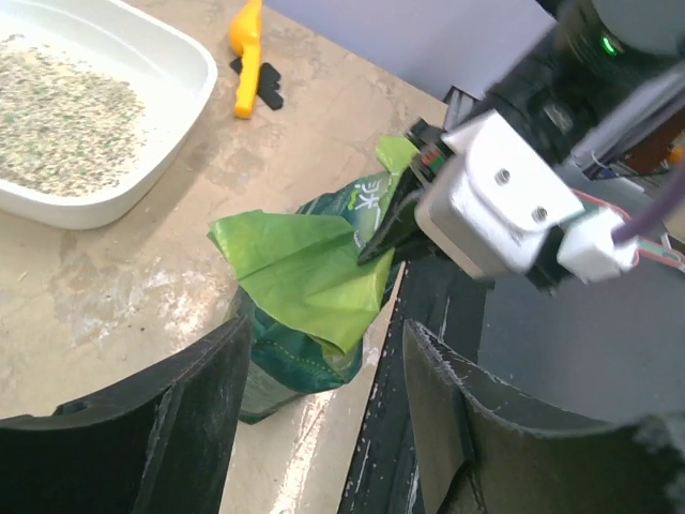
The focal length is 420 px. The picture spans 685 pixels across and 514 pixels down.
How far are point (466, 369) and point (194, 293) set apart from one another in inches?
14.30

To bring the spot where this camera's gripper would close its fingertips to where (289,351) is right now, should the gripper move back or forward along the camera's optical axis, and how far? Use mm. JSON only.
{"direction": "forward", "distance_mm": 93}

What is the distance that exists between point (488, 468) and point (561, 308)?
581 mm

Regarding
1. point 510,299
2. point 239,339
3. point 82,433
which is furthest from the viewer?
point 510,299

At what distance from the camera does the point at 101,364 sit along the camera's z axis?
0.354 m

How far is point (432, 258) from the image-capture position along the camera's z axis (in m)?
0.541

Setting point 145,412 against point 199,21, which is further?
point 199,21

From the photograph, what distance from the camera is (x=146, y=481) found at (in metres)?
0.072

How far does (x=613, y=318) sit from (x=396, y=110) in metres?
0.460

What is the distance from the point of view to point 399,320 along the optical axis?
1.572ft

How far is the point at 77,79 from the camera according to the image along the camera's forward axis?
1.590 ft

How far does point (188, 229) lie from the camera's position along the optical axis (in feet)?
1.465

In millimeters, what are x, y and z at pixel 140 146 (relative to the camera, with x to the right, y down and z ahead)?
(-239, -131, 474)

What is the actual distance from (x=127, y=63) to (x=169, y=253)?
0.268 metres

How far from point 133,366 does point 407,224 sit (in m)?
0.276

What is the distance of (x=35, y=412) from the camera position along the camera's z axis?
322mm

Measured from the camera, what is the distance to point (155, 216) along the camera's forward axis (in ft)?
1.443

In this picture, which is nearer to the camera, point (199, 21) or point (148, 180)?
point (148, 180)

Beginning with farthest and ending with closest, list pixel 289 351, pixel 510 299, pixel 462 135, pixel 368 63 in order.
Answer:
pixel 368 63
pixel 510 299
pixel 289 351
pixel 462 135

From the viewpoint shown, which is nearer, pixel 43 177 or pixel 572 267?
pixel 572 267

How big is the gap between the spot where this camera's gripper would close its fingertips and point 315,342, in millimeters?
92

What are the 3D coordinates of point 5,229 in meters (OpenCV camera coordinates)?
(-0.317, -0.028, 0.381)

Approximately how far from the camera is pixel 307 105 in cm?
61.5

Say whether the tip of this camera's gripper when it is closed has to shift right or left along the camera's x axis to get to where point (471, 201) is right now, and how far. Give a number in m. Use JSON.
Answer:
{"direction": "right", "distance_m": 0.050}

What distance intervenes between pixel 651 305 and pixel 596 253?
2.134 feet

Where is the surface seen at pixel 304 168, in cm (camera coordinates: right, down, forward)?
(-5.9, -12.1, 54.9)

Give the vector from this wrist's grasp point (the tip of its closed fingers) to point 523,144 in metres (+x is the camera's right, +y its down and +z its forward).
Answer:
(0.072, -0.067, 0.004)
